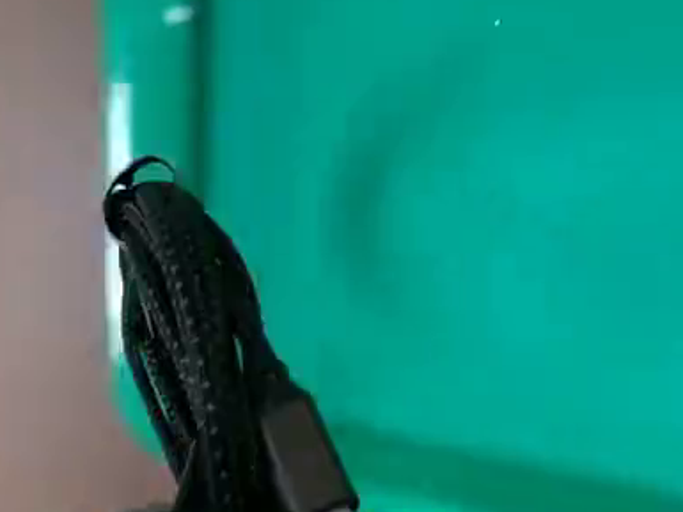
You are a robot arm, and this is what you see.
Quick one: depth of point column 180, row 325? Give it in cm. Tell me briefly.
The distance from the camera to point column 180, row 325 is 12.9cm.
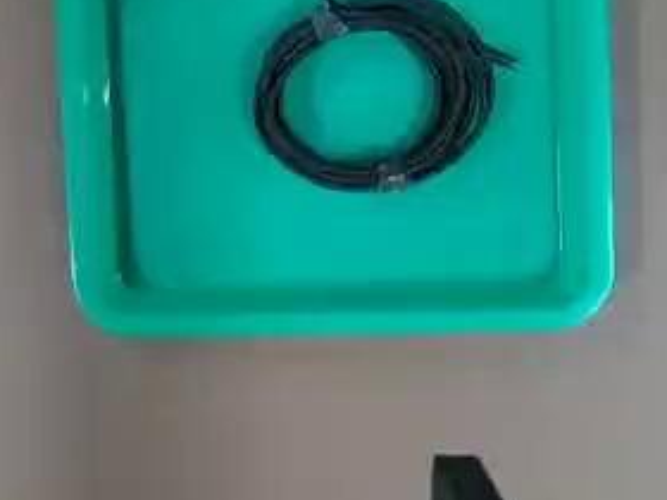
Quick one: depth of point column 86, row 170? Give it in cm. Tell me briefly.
The distance from the camera to point column 86, row 170 is 57.2cm.
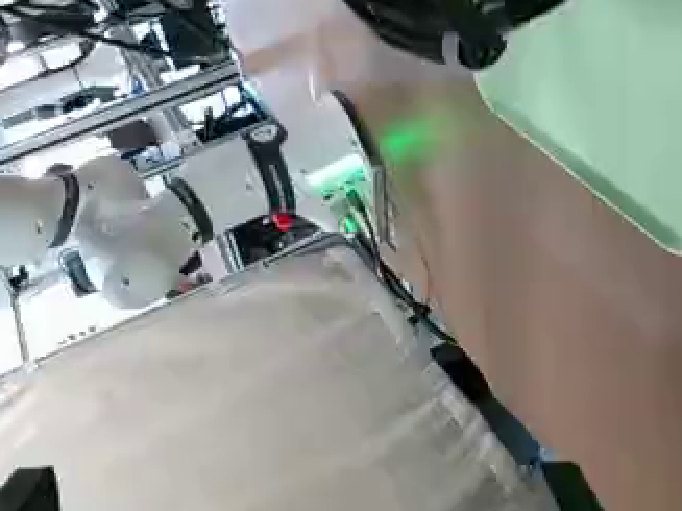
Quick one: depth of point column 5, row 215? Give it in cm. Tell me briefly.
The distance from the camera to point column 5, row 215 is 80.2cm.
